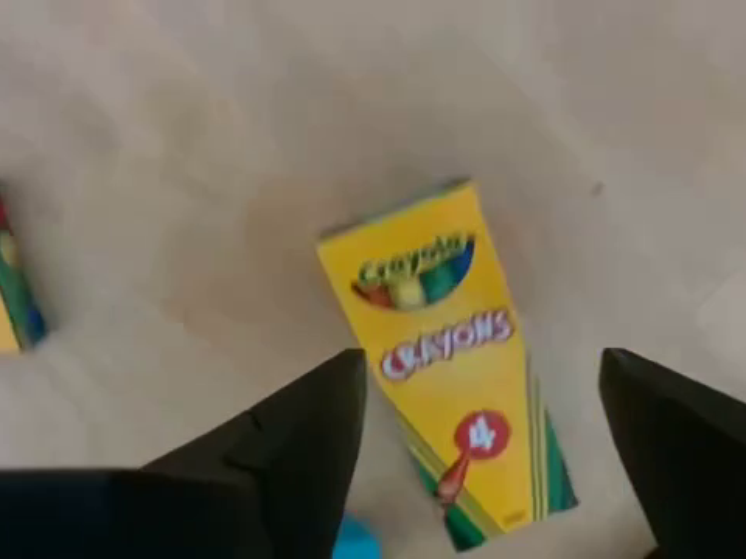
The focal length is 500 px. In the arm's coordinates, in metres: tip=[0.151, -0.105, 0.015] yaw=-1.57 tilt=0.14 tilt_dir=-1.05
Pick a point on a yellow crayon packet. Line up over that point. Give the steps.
Yellow crayon packet: pixel (448, 365)
Where the gripper would land: (468, 335)
Offset right in the picture ≈ -0.006 m
Offset up in the picture ≈ -0.008 m
Picture right, in the arm's axes = (cos(yaw), sin(yaw)) = (cos(-1.57), sin(-1.57)) = (0.001, -1.000)
Picture up, in the arm's axes = (-sin(yaw), cos(yaw)) = (1.000, 0.001)
Move = offset right × picture right + offset up × picture up = -0.006 × (0.001, -1.000) + (-0.008) × (1.000, 0.001) = (-0.008, 0.006) m
Target = tip + move = (0.151, -0.105) + (-0.008, 0.006) = (0.143, -0.099) m
Distance to move = √((-0.008)² + 0.006²) = 0.010 m
Lined up before moving (within 0.02 m)? 0.010 < 0.02, so yes
